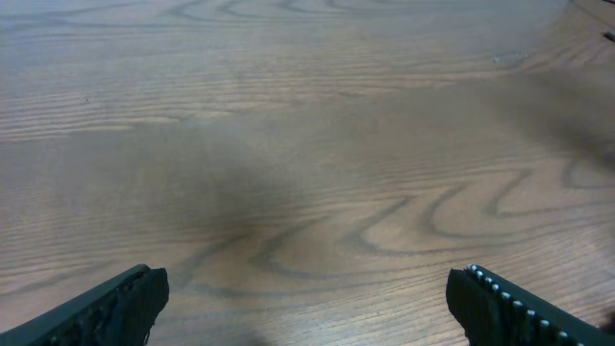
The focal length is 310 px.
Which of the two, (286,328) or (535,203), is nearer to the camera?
(286,328)

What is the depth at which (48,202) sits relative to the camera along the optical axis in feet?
1.188

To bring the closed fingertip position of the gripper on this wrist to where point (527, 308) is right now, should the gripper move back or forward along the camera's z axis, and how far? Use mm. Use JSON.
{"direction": "back", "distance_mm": 26}

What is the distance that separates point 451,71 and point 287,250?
420mm

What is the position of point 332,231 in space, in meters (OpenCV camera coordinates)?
(0.028, 0.070, 0.378)

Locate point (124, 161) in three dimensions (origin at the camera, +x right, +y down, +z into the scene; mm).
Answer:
(-238, -14, 397)

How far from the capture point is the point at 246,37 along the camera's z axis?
21.08 inches

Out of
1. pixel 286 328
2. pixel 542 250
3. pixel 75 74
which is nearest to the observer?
pixel 286 328

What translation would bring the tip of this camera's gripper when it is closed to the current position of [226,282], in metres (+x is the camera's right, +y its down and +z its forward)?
(-0.090, 0.084, 0.243)

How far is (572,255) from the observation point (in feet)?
1.284

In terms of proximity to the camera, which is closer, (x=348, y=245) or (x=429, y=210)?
(x=348, y=245)

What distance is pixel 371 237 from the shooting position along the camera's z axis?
0.379 m

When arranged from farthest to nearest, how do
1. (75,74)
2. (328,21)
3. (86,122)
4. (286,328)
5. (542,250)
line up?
(328,21) → (75,74) → (86,122) → (542,250) → (286,328)

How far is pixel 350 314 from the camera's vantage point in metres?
0.334

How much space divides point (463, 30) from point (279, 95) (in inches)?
15.88

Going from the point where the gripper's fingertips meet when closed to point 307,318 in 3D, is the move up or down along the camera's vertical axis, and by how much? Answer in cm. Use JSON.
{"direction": "down", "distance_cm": 11.9}

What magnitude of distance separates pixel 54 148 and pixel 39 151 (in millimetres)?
16

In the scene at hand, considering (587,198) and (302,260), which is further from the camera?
(587,198)

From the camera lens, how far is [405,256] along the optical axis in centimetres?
37.1

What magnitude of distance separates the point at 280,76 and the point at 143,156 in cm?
23.3

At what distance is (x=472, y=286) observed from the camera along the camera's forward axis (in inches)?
3.62

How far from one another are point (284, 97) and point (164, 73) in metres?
0.189

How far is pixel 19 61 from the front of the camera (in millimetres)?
462

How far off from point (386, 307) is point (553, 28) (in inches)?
26.75

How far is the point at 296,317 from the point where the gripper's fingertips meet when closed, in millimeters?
261

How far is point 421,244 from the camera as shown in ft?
1.246

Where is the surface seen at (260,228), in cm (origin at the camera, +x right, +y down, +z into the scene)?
(-5.8, 6.5, 37.1)
